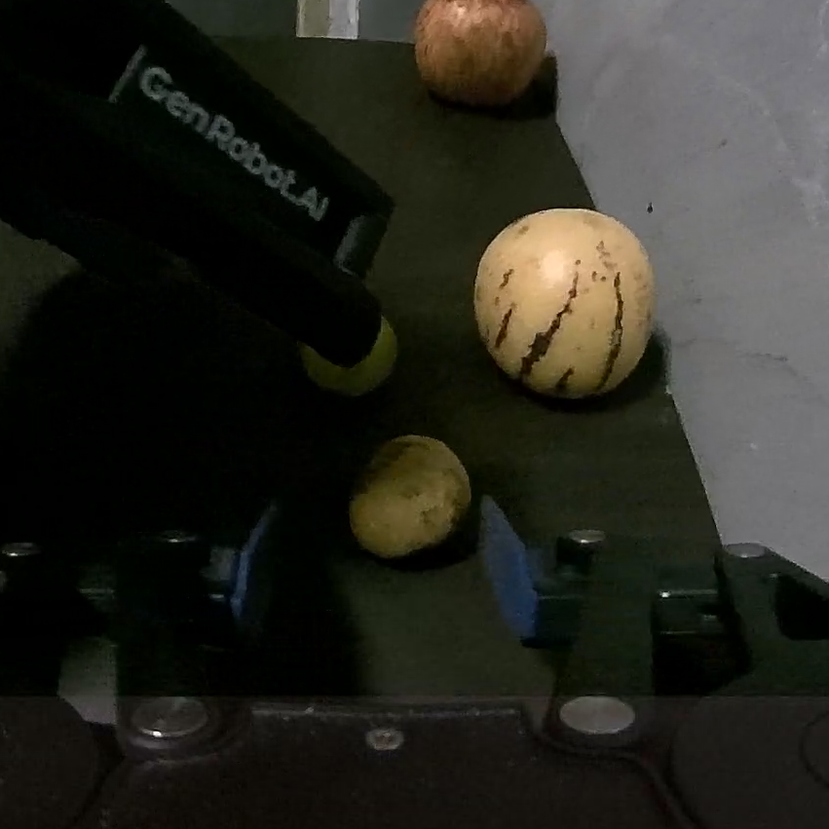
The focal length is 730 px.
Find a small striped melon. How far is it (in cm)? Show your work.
Location: (562, 286)
Edge pixels: (564, 208), (564, 397)
Apparent size = 397 − 208 = 189 px
Actual size ≈ 5.2 cm
Distance = focal length × actual size ÷ apparent size = 730 × 5.2 ÷ 189 = 20.1 cm
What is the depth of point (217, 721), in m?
0.054
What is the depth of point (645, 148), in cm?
24.2
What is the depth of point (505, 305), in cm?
19.3
